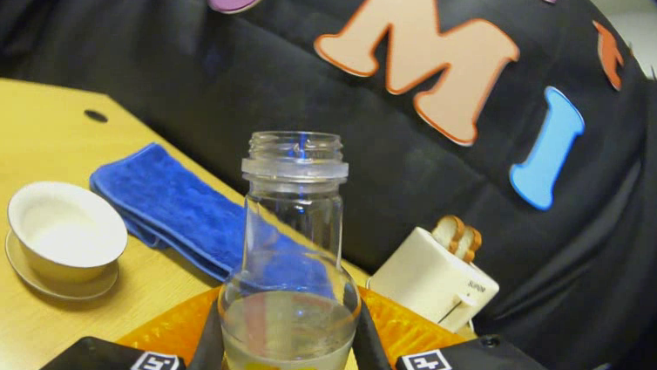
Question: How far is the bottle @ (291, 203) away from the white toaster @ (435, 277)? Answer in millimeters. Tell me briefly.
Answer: Somewhere around 323 mm.

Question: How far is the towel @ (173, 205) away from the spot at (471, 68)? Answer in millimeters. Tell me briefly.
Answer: Somewhere around 609 mm.

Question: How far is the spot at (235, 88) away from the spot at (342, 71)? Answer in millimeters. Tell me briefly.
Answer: Somewhere around 219 mm.

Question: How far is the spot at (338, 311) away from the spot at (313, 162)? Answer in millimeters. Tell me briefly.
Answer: Somewhere around 67 mm.

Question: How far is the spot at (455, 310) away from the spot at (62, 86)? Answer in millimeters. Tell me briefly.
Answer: Somewhere around 985 mm.

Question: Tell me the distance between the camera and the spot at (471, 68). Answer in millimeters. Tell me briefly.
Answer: 477 mm.

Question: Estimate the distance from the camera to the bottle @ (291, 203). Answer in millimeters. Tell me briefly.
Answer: It's 95 mm away.

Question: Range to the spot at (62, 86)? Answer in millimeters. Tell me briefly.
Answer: 416 mm, roughly.

